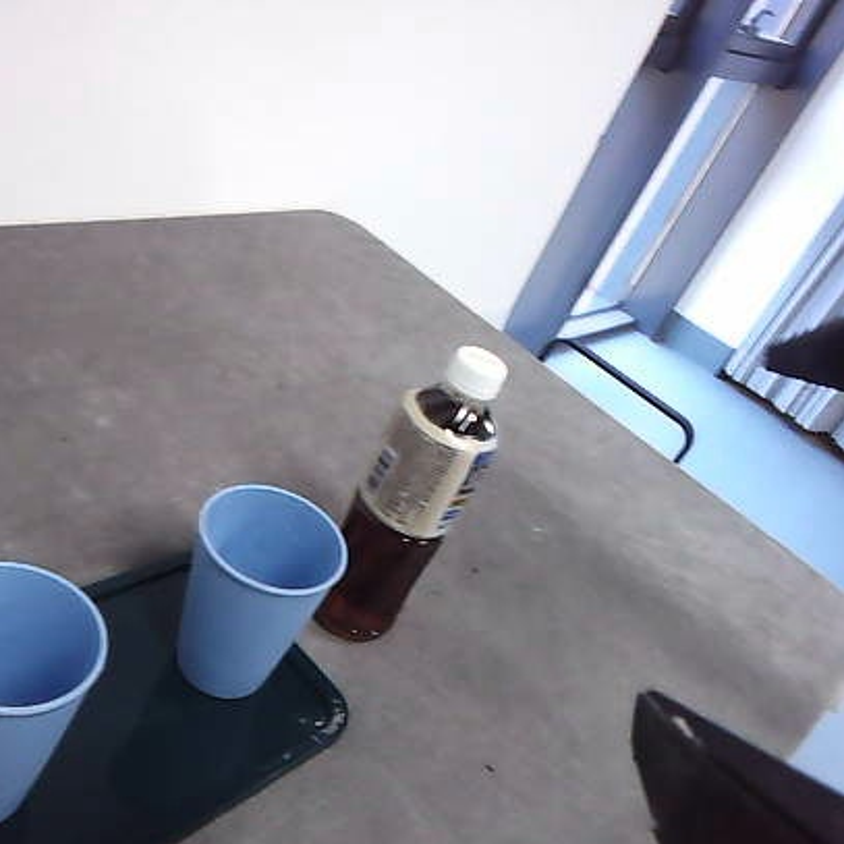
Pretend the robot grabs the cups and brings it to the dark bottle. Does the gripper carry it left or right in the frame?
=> right
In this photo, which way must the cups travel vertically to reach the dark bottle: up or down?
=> up
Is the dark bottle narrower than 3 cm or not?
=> no
